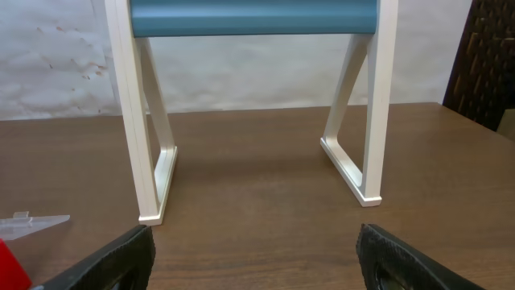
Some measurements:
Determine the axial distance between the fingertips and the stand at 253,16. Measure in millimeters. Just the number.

233

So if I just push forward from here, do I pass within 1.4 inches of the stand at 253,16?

No

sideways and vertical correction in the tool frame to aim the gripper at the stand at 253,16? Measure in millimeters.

left 7; up 63

